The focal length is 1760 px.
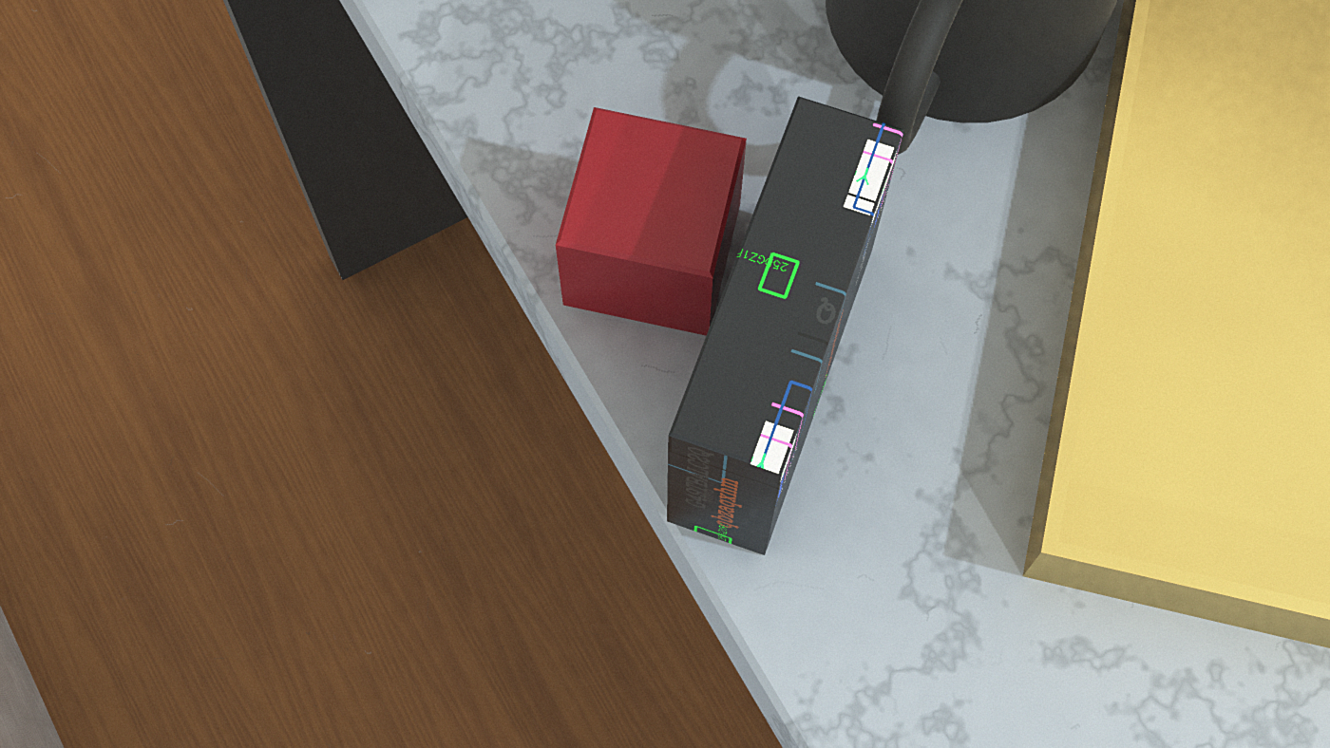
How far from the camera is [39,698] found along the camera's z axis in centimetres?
111.9

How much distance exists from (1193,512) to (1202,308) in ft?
0.199

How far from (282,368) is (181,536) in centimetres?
13.2

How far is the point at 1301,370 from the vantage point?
19.34 inches

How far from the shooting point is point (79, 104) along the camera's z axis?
4.200 ft

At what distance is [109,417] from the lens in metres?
1.194

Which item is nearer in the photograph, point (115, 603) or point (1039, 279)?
point (1039, 279)

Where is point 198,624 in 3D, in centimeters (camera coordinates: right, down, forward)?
(-30.3, 16.3, 114.3)

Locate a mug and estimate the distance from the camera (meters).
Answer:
(975,58), 0.489 meters

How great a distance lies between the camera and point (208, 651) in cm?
113.6

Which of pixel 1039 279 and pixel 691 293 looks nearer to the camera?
pixel 691 293

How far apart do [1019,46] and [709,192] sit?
0.318 feet

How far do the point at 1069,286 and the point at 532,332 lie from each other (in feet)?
2.437

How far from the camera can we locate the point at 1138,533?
474mm

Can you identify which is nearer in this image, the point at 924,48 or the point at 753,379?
the point at 753,379

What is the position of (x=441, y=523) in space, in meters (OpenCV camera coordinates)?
(-0.148, 0.099, 1.168)

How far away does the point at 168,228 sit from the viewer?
1.245 meters

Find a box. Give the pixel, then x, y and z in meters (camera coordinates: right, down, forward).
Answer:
(779, 325), at (0.027, -0.012, 0.420)

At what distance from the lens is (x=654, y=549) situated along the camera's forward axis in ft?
3.812
